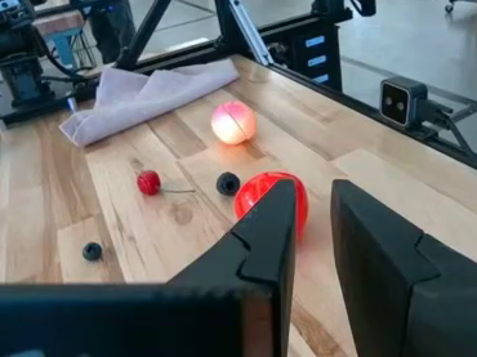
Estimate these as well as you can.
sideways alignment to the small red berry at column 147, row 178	143 mm left.
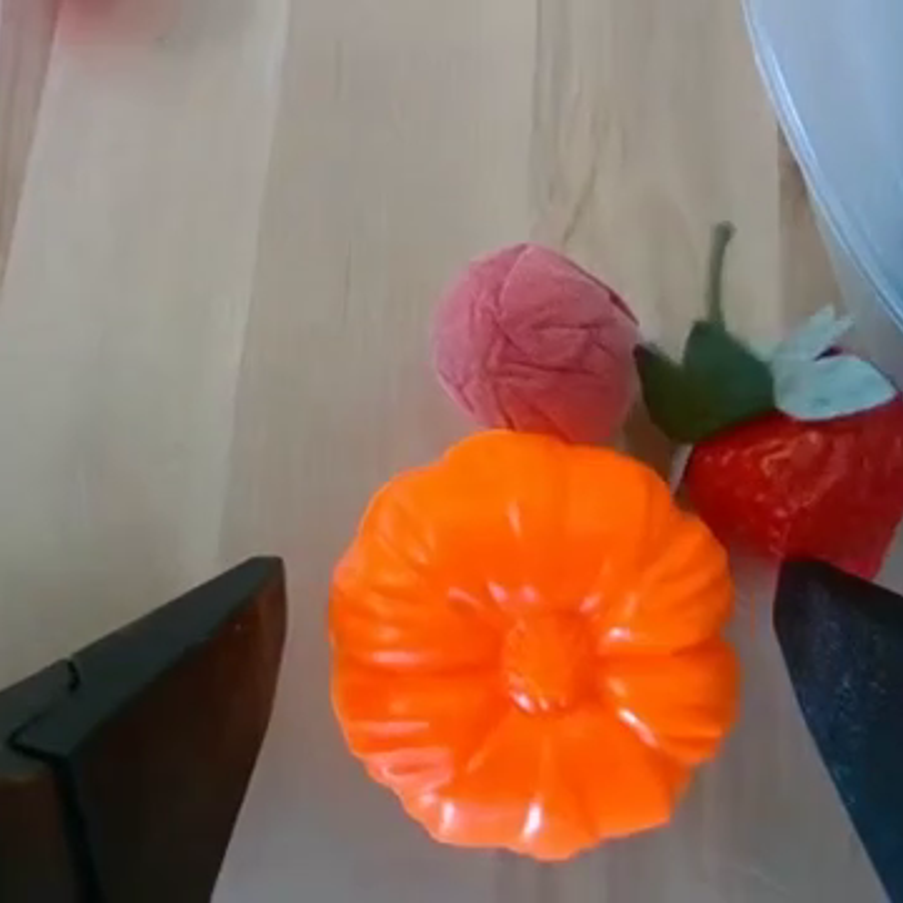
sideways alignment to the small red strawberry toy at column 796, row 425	31 mm right.
